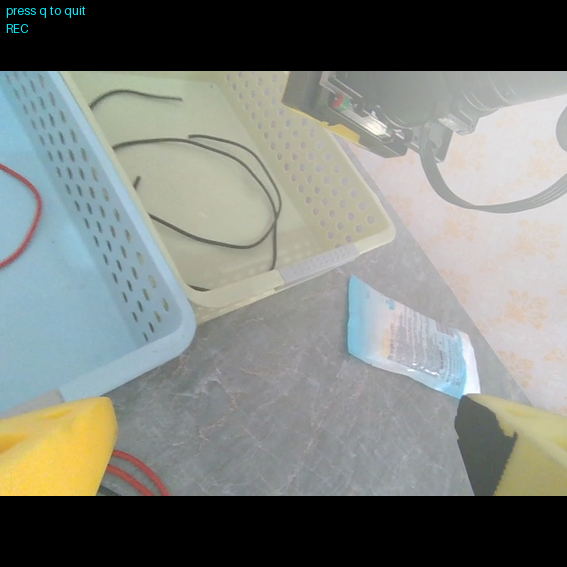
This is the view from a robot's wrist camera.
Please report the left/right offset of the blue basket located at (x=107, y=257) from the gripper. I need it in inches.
left 4.5 inches
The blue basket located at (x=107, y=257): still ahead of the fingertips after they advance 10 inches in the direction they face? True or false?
false
